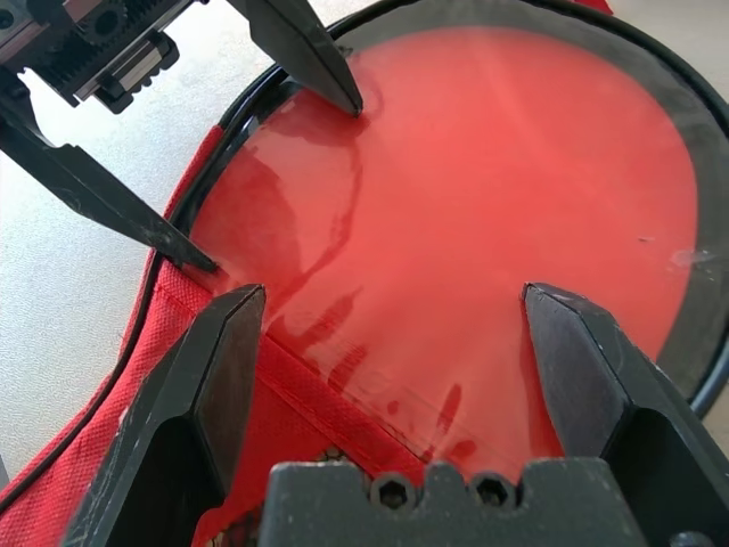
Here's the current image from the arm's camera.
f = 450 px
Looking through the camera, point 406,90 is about 172 mm away.
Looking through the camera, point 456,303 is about 133 mm away.
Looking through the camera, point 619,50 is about 162 mm away.
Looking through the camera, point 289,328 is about 137 mm away.
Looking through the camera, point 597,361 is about 86 mm away.
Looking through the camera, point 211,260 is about 151 mm away.
